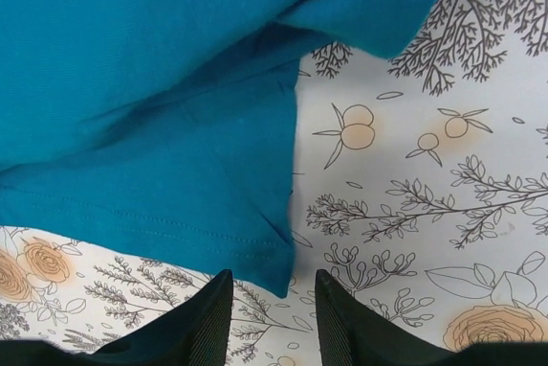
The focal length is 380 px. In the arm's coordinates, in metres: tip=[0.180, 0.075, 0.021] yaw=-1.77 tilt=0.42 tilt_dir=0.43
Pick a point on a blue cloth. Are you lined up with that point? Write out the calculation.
Blue cloth: at (105, 80)
Where the gripper would land: (280, 261)
Offset right in the picture: about -0.037 m
Offset up in the picture: about 0.077 m
Picture right, in the arm's axes = (cos(yaw), sin(yaw)) = (cos(-1.77), sin(-1.77)) = (-0.198, -0.980)
Picture up, in the arm's axes = (-sin(yaw), cos(yaw)) = (0.980, -0.198)
Move = offset right * picture right + offset up * picture up = -0.037 * (-0.198, -0.980) + 0.077 * (0.980, -0.198) = (0.083, 0.021) m
Goal = tip + move = (0.180, 0.075) + (0.083, 0.021) = (0.263, 0.096) m
Length of the move = sqrt(0.083^2 + 0.021^2) = 0.086 m
Lined up (within 0.02 m)? 0.086 >= 0.02, so no
